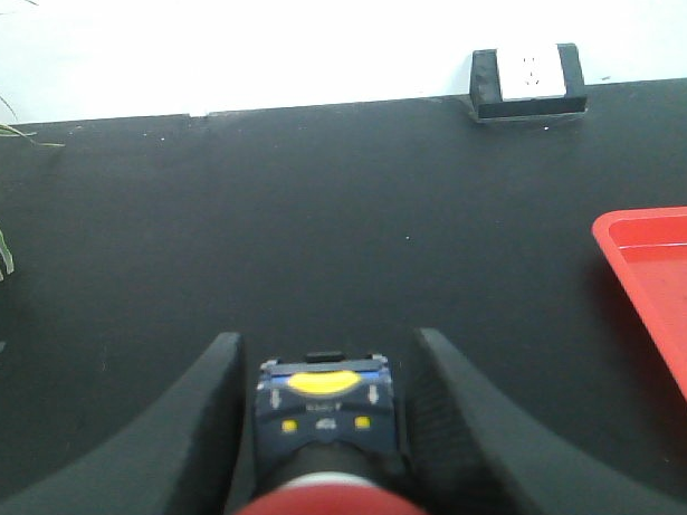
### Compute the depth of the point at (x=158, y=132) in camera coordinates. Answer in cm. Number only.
83.9

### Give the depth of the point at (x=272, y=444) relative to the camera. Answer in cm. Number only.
9.6

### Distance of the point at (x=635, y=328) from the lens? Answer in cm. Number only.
47.5

